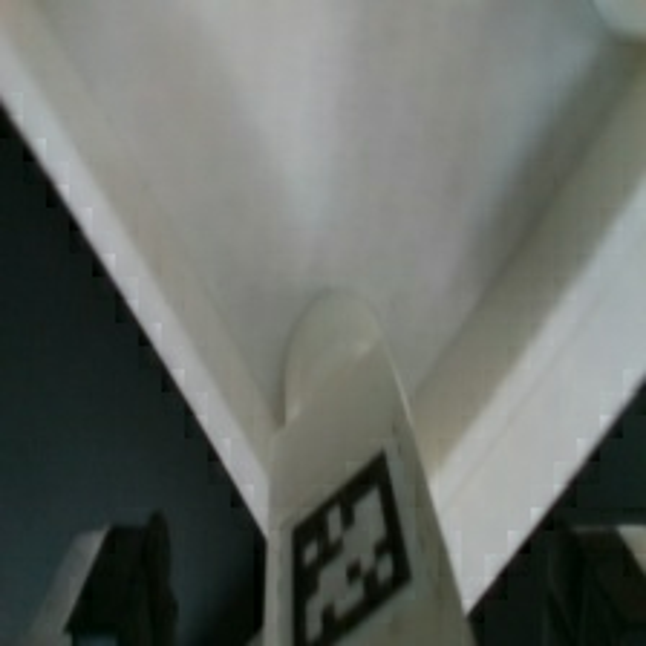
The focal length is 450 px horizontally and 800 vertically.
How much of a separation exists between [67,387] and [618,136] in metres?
0.164

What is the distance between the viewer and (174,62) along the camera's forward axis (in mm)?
120

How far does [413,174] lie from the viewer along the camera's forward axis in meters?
0.134

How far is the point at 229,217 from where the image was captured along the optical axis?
12.9cm

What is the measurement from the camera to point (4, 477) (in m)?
0.137

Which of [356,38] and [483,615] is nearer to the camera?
[356,38]

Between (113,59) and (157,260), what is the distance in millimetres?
34

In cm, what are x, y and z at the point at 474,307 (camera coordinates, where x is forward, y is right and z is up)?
(14.3, 4.6, 0.2)

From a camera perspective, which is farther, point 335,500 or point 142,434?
point 142,434

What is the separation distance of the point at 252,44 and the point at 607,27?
0.336 ft

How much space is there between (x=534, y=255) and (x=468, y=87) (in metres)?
0.034

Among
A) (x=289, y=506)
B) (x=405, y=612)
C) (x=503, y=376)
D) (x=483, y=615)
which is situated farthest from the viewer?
(x=483, y=615)

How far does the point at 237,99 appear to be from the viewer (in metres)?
0.124

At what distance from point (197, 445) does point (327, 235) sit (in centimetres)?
5.5

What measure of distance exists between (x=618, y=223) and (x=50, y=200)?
15.0 centimetres

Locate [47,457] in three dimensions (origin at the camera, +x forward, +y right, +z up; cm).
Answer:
(13.7, -8.4, -2.3)

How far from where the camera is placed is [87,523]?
0.469ft

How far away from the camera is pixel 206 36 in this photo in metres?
0.120

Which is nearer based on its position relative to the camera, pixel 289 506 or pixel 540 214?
pixel 289 506

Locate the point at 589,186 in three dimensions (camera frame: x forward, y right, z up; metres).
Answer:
(0.130, 0.074, 0.021)

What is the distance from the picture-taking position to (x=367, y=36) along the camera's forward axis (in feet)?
0.412

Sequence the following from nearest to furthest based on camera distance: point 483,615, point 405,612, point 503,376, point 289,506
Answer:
point 405,612
point 289,506
point 503,376
point 483,615

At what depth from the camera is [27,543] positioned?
14.1 centimetres
